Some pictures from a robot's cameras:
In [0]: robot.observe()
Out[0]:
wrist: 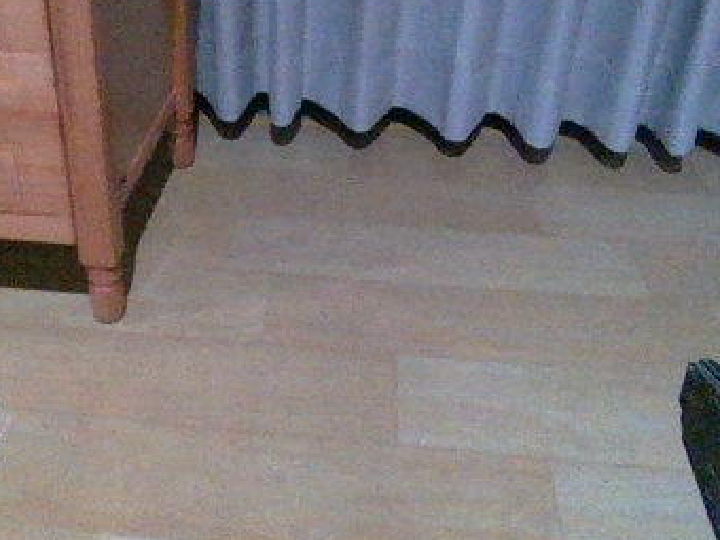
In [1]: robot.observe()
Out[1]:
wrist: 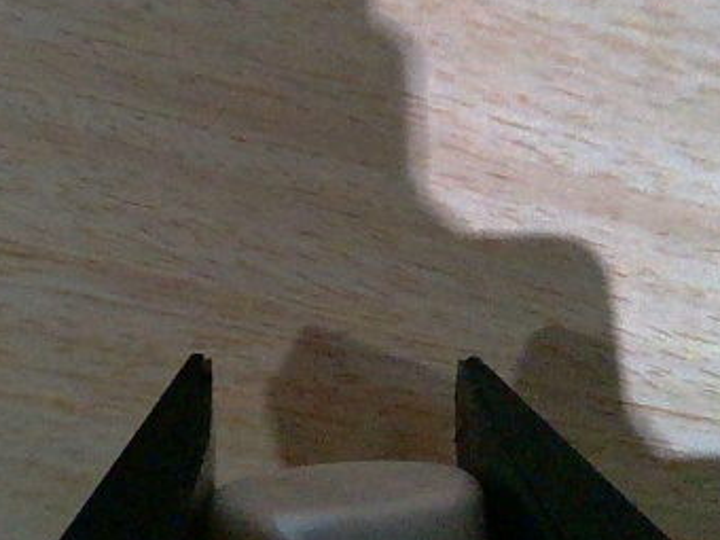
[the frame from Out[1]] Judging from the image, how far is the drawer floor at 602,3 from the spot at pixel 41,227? 3.6 inches
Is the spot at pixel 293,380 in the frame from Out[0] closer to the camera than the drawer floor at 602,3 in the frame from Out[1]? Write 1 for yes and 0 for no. 0
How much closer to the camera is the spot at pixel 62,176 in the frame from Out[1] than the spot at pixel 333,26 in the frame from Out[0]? 40.4 inches
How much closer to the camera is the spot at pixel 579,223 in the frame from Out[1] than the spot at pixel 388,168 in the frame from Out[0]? 44.6 inches
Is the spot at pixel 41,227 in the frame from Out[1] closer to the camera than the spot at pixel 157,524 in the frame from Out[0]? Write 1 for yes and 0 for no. 1
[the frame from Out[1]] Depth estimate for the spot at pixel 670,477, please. 4.8 inches
